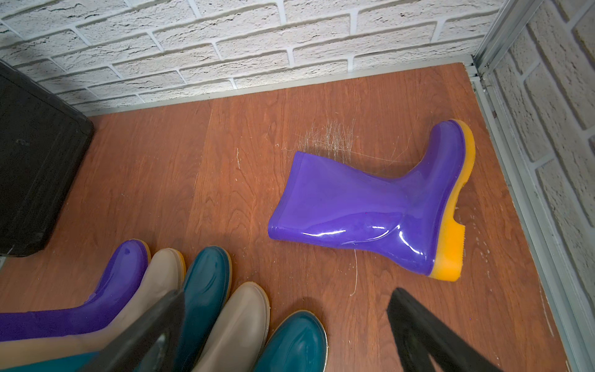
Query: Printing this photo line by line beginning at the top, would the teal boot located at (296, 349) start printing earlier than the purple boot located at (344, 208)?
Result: no
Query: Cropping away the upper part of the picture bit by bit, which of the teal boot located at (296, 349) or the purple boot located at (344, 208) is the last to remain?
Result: the teal boot
